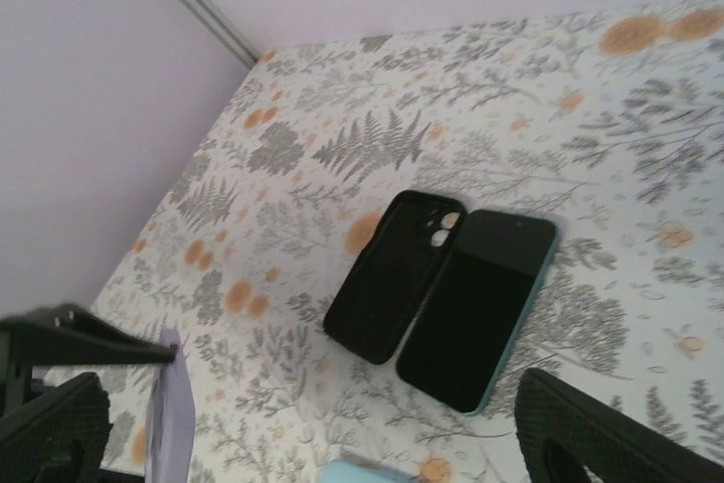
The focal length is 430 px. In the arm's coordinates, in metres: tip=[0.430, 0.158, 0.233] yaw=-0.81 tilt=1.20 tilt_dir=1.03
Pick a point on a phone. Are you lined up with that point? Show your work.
Phone: pixel (475, 311)
Where the gripper would land, going straight down: below the image
Offset right in the image ≈ -0.009 m
Offset up in the image ≈ 0.122 m
Image right, in the arm's axes = (cos(yaw), sin(yaw)) = (cos(-0.81), sin(-0.81)) = (0.689, -0.724)
Image up, in the arm's axes = (-sin(yaw), cos(yaw)) = (0.724, 0.689)
Move = offset right × image right + offset up × image up = -0.009 × (0.689, -0.724) + 0.122 × (0.724, 0.689) = (0.082, 0.091) m
New position = tip + move = (0.430, 0.158) + (0.082, 0.091) = (0.512, 0.249) m
Length of the move = √(0.082² + 0.091²) = 0.122 m
Lined up (within 0.02 m)? 0.122 ≥ 0.02, so no
